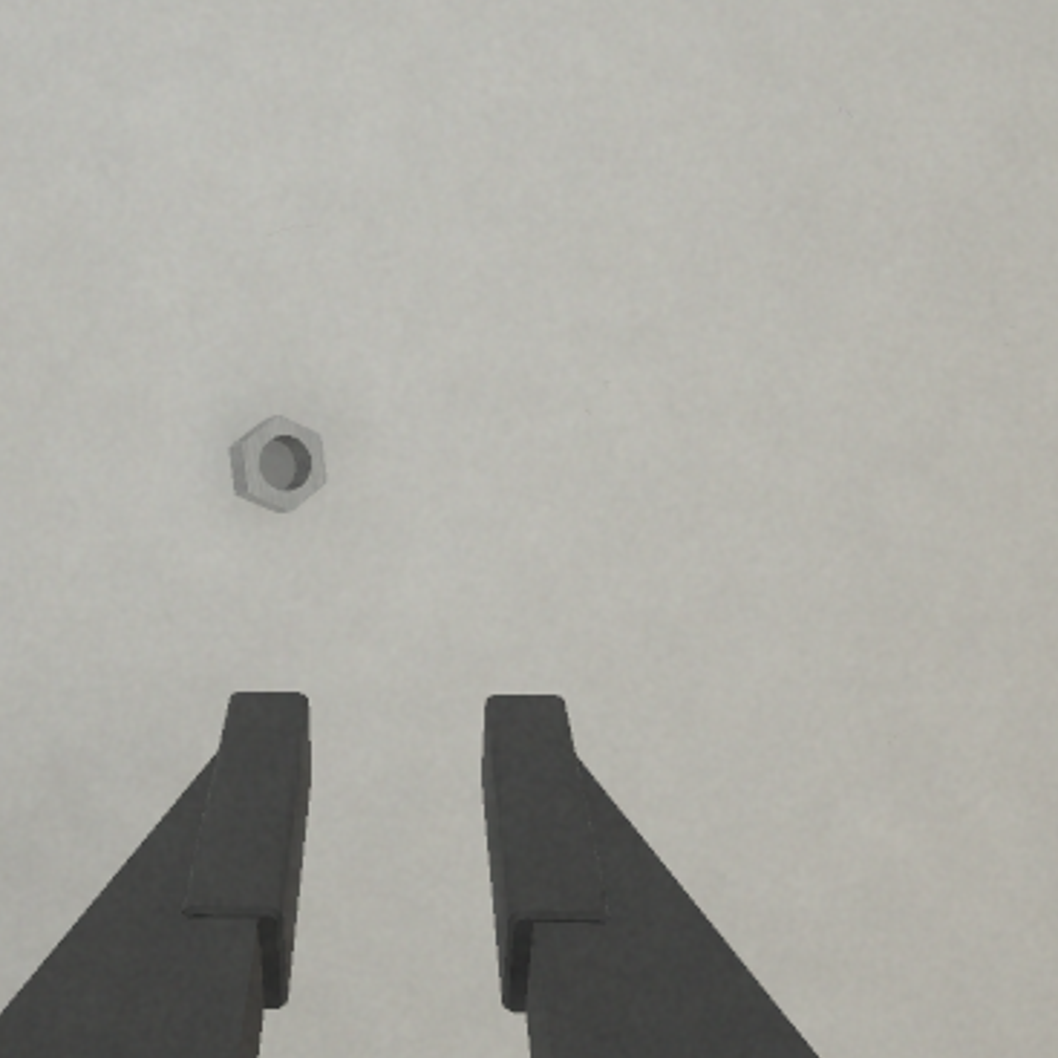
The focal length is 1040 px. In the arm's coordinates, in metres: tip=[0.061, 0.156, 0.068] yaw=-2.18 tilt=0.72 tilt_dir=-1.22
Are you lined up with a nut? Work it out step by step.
Nut: at (304, 465)
Going straight down, the gripper lands at: (263, 689)
Error right in the picture ≈ 0.005 m
Error up in the picture ≈ 0.035 m
Picture right, in the arm's axes = (cos(yaw), sin(yaw)) = (cos(-2.18), sin(-2.18)) = (-0.572, -0.820)
Picture up, in the arm's axes = (-sin(yaw), cos(yaw)) = (0.820, -0.572)
Move = error right × picture right + error up × picture up = 0.005 × (-0.572, -0.820) + 0.035 × (0.820, -0.572) = (0.026, -0.024) m
New position = tip + move = (0.061, 0.156) + (0.026, -0.024) = (0.087, 0.132) m
Length of the move = √(0.026² + (-0.024)²) = 0.035 m
Lined up (within 0.02 m)? 0.035 ≥ 0.02, so no
